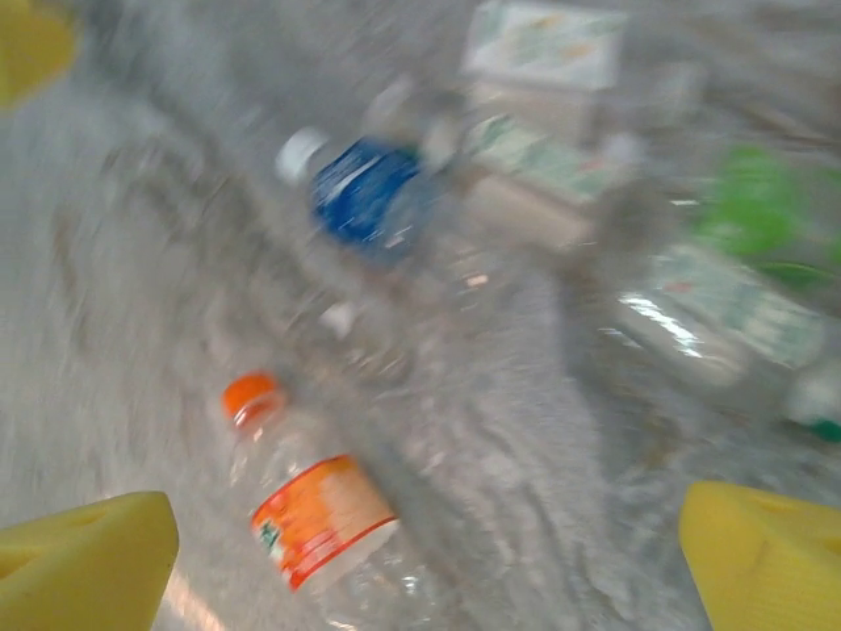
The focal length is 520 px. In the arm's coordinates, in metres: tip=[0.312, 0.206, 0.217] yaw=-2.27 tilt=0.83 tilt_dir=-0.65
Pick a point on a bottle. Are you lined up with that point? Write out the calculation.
Bottle: pixel (339, 546)
Spot straight below the gripper: (448, 521)
Error right in the picture ≈ -0.047 m
Error up in the picture ≈ -0.011 m
Picture right, in the arm's axes = (cos(yaw), sin(yaw)) = (cos(-2.27), sin(-2.27)) = (-0.644, -0.765)
Picture up, in the arm's axes = (-sin(yaw), cos(yaw)) = (0.765, -0.644)
Move = error right × picture right + error up × picture up = -0.047 × (-0.644, -0.765) + (-0.011) × (0.765, -0.644) = (0.022, 0.043) m
New position = tip + move = (0.312, 0.206) + (0.022, 0.043) = (0.334, 0.249) m
Distance to move = √(0.022² + 0.043²) = 0.048 m
Lined up (within 0.02 m)? 0.048 ≥ 0.02, so no
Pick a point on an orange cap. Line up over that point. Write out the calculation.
Orange cap: pixel (252, 387)
Spot straight below the gripper: (448, 521)
Error right in the picture ≈ -0.105 m
Error up in the picture ≈ 0.070 m
Picture right, in the arm's axes = (cos(yaw), sin(yaw)) = (cos(-2.27), sin(-2.27)) = (-0.644, -0.765)
Picture up, in the arm's axes = (-sin(yaw), cos(yaw)) = (0.765, -0.644)
Move = error right × picture right + error up × picture up = -0.105 × (-0.644, -0.765) + 0.070 × (0.765, -0.644) = (0.121, 0.035) m
New position = tip + move = (0.312, 0.206) + (0.121, 0.035) = (0.433, 0.241) m
Distance to move = √(0.121² + 0.035²) = 0.126 m
Lined up already (within 0.02 m)? 0.126 ≥ 0.02, so no
